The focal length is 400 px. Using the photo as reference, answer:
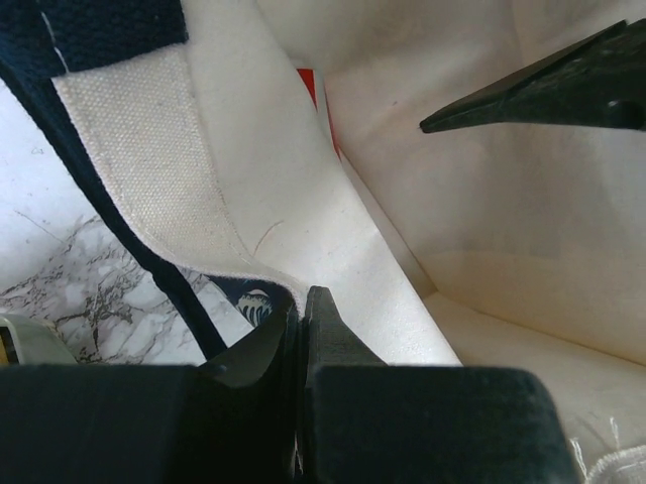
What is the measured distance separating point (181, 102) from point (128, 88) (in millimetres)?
12

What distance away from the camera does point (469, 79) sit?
216mm

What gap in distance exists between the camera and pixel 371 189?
1.005 feet

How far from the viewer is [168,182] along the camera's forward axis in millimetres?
108

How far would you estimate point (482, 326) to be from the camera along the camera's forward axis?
10.54 inches

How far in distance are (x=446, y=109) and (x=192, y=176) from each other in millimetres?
95

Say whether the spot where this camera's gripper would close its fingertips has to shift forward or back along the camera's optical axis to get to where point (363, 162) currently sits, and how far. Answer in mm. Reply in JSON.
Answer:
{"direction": "forward", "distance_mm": 151}

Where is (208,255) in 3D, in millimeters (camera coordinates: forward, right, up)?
(118, -35, -2)

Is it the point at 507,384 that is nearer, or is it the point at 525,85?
the point at 507,384

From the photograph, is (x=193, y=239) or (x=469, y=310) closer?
(x=193, y=239)

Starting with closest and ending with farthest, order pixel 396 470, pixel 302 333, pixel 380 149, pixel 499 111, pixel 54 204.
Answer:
pixel 396 470, pixel 302 333, pixel 499 111, pixel 54 204, pixel 380 149

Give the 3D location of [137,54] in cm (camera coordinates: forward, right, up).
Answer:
(9.3, -4.5, 4.6)

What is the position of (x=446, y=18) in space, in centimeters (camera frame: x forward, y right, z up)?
(20.7, 6.3, 12.1)

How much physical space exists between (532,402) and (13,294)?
0.975ft

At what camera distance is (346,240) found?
0.163 metres

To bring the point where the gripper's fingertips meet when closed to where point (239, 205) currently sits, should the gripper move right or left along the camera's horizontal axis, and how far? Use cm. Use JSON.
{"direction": "left", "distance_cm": 2.0}

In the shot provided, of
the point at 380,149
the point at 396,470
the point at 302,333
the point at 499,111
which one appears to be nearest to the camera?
the point at 396,470

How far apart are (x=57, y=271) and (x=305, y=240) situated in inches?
7.49

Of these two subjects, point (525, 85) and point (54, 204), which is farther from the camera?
point (54, 204)

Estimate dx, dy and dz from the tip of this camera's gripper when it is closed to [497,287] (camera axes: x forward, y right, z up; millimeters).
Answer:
(106, 118, -8)

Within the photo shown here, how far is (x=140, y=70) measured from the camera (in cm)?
9.5

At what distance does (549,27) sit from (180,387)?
8.11 inches

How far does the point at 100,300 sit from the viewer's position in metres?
0.256

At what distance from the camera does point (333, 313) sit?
11.4 centimetres

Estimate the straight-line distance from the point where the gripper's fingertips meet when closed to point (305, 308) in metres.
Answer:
0.028

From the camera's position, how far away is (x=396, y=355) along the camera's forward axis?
0.556 feet

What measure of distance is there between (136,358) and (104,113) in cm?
21.6
